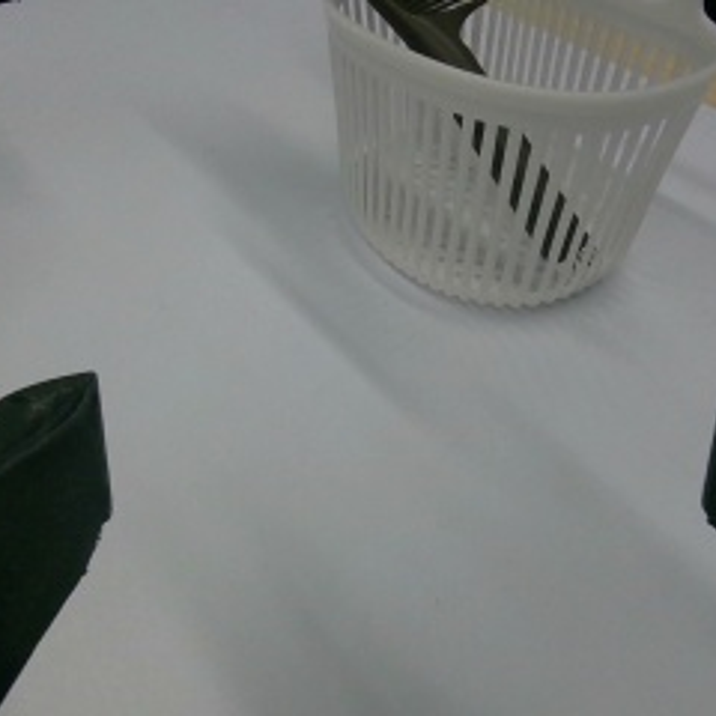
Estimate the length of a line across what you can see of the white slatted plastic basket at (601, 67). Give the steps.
Physical span ~ 11.7 cm
Edge pixels: (341, 153), (672, 153)
Span in pixels = 672 - 341 = 331 px
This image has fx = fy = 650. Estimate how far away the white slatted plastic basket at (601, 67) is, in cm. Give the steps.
Depth = focal length * physical span / span in pixels = 650 * 11.7 / 331 = 23.0 cm
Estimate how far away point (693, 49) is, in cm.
21.0
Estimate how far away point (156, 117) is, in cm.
35.6
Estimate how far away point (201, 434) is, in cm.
22.4
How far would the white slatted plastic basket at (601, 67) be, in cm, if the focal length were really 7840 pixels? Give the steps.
Depth = focal length * physical span / span in pixels = 7840 * 11.7 / 331 = 277.1 cm
